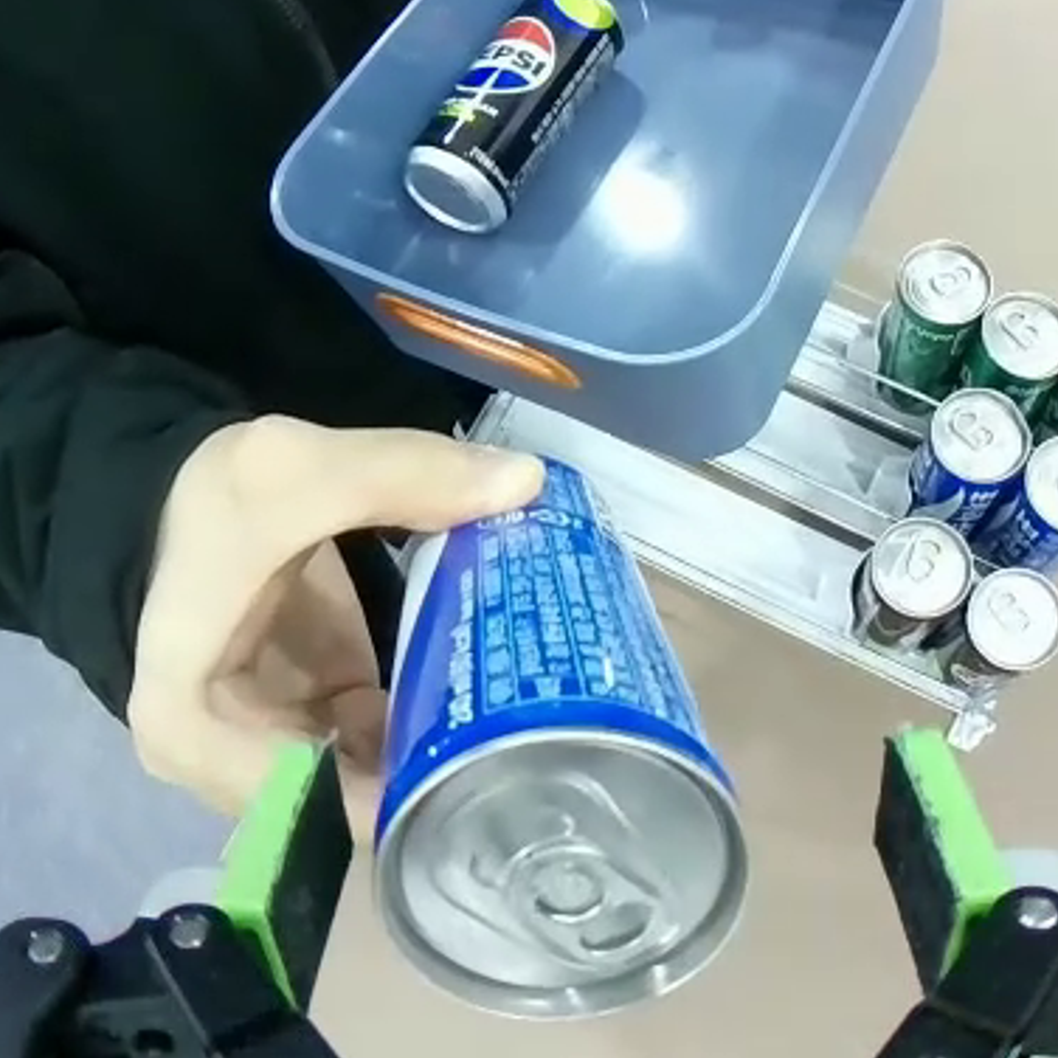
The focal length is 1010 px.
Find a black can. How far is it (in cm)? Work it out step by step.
Pixel: (513, 102)
Edges: (468, 74), (555, 132)
Apparent size = √((555 − 468)² + (132 − 74)²) = 105 px
Real size ≈ 4.5 cm
Distance = focal length × real size ÷ apparent size = 1010 × 4.5 ÷ 105 = 43.3 cm
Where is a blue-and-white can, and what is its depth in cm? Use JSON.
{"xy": [541, 718], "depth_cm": 14.4}
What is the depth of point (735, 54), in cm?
45.7
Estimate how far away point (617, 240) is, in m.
0.429
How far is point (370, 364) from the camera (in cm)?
59.7
